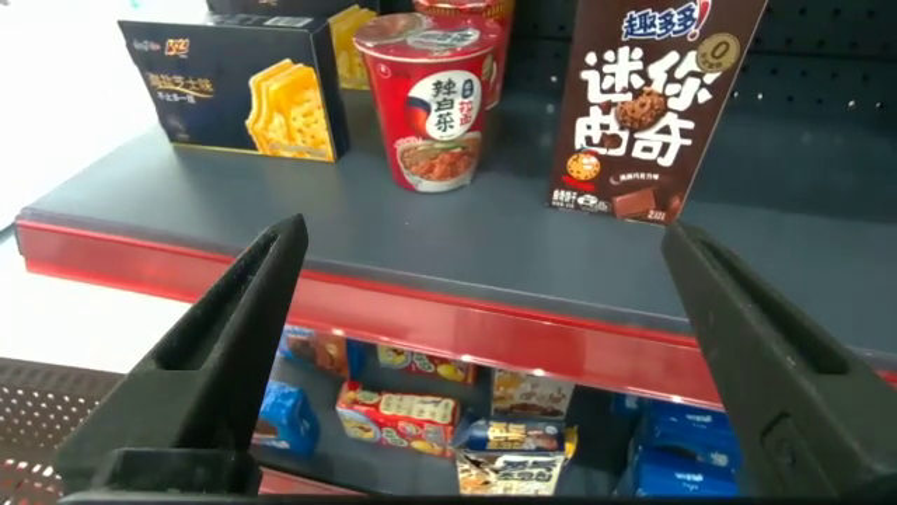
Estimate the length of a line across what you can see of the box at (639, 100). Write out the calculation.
True size ~ 8.6 cm
Edges: (566, 88), (719, 114)
Size in pixels = sqrt((719 - 566)**2 + (114 - 88)**2) = 155 px
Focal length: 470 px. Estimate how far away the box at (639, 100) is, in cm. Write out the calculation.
Depth = focal length * true size / size in pixels = 470 * 8.6 / 155 = 26.1 cm
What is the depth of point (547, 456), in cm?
45.2
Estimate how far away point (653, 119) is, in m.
0.270
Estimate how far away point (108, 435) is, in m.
0.067
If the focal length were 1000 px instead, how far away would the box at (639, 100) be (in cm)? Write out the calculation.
Depth = focal length * true size / size in pixels = 1000 * 8.6 / 155 = 55.5 cm
